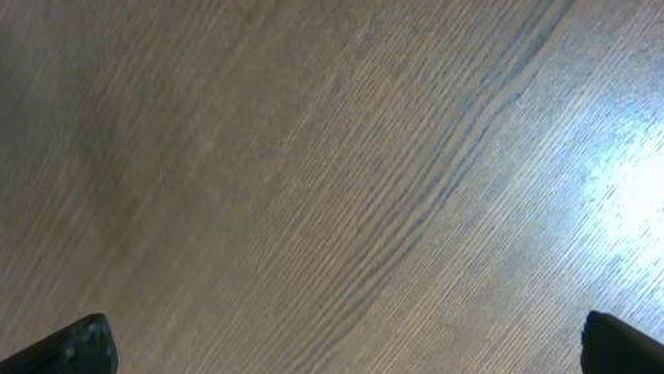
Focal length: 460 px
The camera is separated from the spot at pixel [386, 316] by 285mm.
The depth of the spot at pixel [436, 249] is 276mm.
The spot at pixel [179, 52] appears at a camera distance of 269mm.
